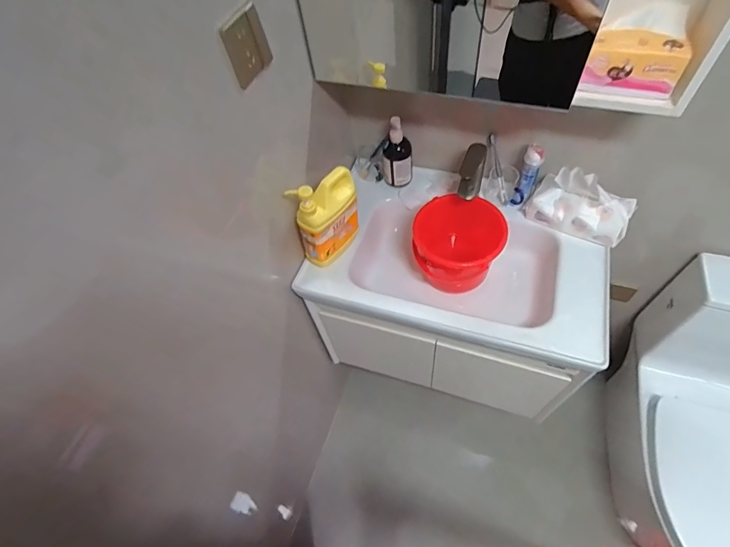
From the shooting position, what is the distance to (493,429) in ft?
4.919

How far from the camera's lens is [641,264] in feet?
4.127

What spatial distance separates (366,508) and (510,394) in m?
0.691

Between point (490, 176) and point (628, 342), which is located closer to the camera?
point (490, 176)

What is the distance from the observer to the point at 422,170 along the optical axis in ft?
3.509

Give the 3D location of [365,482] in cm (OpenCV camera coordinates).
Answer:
(0.3, 79.0, 150.8)

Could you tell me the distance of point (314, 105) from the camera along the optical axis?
84.7cm

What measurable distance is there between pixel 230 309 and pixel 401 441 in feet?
3.441

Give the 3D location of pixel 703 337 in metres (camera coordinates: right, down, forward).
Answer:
(0.925, 0.174, 1.033)

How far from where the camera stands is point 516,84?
4.905 ft

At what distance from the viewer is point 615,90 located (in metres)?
0.647

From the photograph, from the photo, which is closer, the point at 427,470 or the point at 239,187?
the point at 239,187

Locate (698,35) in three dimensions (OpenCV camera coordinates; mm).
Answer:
(556, -398, 618)

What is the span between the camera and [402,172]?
103.5cm

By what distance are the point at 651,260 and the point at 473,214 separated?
30.48 inches

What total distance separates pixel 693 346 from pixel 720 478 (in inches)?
13.78

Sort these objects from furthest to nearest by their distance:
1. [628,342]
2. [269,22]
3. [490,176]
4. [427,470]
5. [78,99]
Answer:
[427,470]
[628,342]
[490,176]
[269,22]
[78,99]

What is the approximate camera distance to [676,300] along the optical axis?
1045mm

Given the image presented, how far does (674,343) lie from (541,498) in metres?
0.716

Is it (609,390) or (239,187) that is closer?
(239,187)

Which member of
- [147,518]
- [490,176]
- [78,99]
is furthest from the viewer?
[490,176]

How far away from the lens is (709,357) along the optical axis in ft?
3.538

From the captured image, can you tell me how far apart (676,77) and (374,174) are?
2.207 feet
